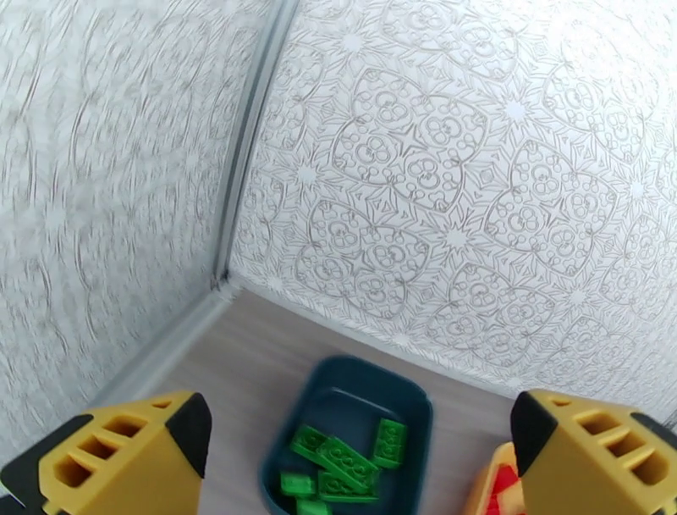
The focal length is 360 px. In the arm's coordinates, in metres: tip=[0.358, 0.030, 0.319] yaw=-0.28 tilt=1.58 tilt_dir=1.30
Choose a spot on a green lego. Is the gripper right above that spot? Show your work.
Green lego: pixel (297, 485)
Spot straight below the gripper: below the image
Offset right in the image ≈ 0.044 m
Offset up in the image ≈ 0.102 m
Image right, in the arm's axes = (cos(yaw), sin(yaw)) = (cos(-0.28), sin(-0.28)) = (0.961, -0.276)
Image up, in the arm's axes = (-sin(yaw), cos(yaw)) = (0.276, 0.961)
Move = offset right × image right + offset up × image up = 0.044 × (0.961, -0.276) + 0.102 × (0.276, 0.961) = (0.070, 0.086) m
Goal = tip + move = (0.358, 0.030) + (0.070, 0.086) = (0.428, 0.116) m
Distance to move = √(0.070² + 0.086²) = 0.111 m
Lined up (within 0.02 m)? 0.111 ≥ 0.02, so no
